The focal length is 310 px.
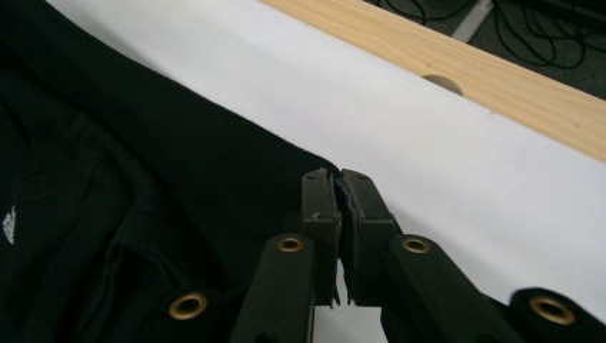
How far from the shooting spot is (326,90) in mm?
283

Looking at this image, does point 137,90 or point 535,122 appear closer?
point 137,90

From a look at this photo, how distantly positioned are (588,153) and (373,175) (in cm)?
19.9

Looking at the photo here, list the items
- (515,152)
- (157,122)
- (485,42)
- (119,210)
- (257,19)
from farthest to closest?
(485,42) > (257,19) > (515,152) > (157,122) > (119,210)

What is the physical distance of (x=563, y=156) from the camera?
0.806ft

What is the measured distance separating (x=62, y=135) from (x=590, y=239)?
38.7cm

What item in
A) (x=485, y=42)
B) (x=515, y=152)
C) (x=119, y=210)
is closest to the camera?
(x=119, y=210)

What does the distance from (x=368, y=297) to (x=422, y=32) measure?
353 mm

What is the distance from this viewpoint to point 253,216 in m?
0.190

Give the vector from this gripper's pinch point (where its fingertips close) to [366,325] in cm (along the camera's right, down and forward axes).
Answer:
(3.1, 8.9, 7.9)

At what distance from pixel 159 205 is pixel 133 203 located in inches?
0.74

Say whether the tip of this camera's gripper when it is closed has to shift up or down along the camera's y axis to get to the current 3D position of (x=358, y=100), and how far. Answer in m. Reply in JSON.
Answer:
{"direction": "up", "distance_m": 0.069}

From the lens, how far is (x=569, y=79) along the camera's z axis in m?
1.189

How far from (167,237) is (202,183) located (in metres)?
0.040

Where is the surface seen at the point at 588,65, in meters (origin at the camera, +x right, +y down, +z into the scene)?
(1.123, -0.419, 1.216)

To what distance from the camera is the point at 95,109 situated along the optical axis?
23.8 centimetres

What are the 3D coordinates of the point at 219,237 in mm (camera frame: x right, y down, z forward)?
(-50, 40, 188)

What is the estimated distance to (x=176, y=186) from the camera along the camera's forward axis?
0.206m

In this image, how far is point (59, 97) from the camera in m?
0.246

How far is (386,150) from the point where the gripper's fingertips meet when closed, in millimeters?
153

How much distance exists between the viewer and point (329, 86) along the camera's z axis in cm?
28.5

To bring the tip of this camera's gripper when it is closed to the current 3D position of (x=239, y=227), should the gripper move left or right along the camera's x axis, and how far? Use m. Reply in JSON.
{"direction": "left", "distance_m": 0.047}

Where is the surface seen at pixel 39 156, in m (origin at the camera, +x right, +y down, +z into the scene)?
(-0.192, -0.011, 0.225)

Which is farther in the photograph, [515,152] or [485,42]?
[485,42]

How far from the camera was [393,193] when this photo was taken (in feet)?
0.766

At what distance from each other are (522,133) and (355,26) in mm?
209

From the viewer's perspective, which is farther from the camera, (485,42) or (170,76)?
(485,42)
